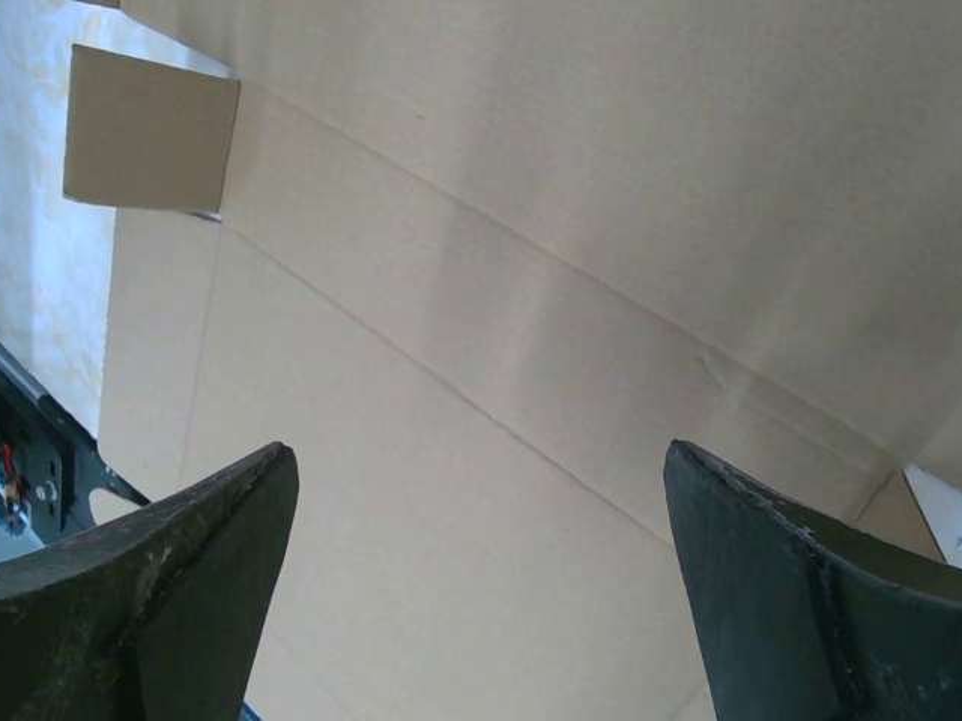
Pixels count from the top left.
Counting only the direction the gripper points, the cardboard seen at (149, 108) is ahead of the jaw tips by 140 millimeters.
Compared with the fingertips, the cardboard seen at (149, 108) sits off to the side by 121 millimeters left.
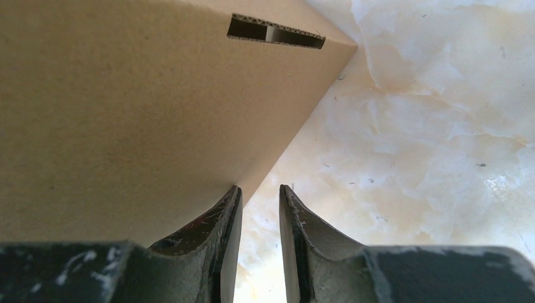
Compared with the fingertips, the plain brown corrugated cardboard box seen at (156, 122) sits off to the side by 28 millimeters left.
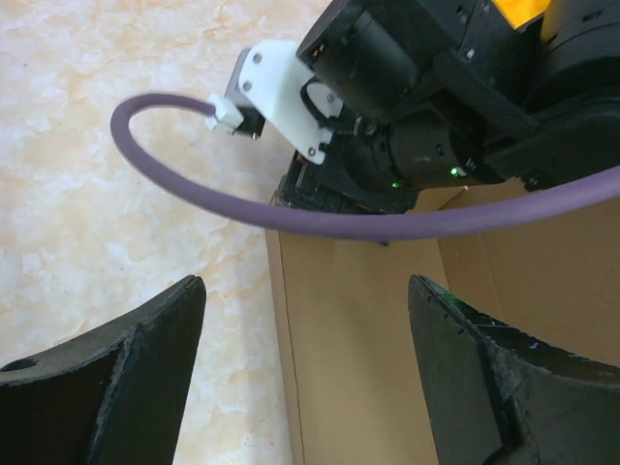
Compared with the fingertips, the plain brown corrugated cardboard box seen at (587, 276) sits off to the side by 204 millimeters right.
